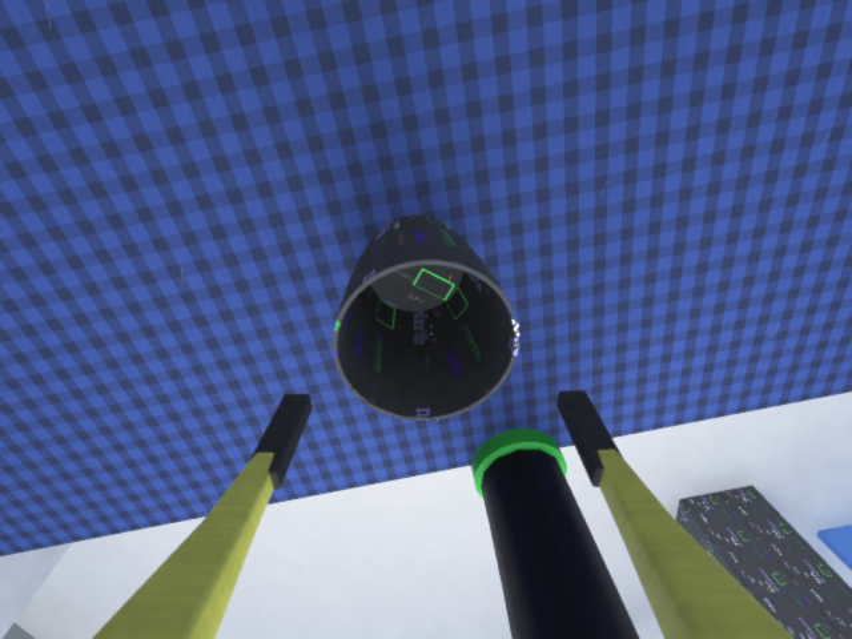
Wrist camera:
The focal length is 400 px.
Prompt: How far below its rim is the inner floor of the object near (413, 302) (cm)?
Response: approx. 11 cm

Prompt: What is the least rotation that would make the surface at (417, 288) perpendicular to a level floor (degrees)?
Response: approx. 90 degrees

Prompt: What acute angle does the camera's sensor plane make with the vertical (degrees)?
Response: approx. 62 degrees

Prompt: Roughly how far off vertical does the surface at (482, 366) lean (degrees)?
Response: approx. 1 degree

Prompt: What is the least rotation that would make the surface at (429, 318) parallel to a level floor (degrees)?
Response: approx. 83 degrees

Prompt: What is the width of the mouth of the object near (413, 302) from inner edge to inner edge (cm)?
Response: approx. 9 cm

